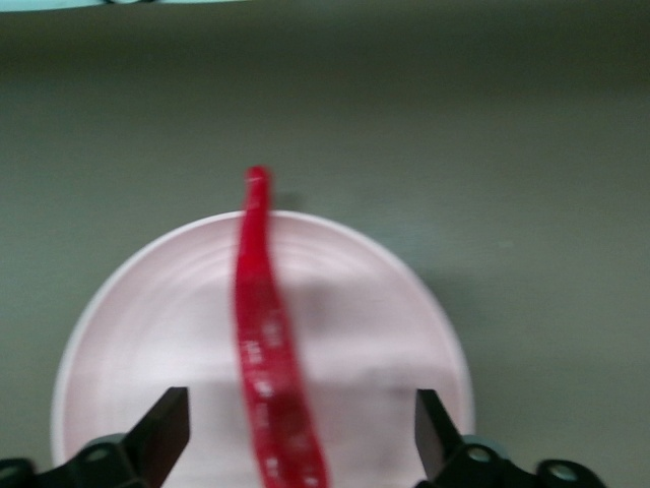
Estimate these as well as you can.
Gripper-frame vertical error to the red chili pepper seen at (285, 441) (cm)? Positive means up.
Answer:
-4.0
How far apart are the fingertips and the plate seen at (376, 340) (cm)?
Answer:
5.8
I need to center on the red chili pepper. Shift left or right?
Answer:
left
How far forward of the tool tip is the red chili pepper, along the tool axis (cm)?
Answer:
3.4
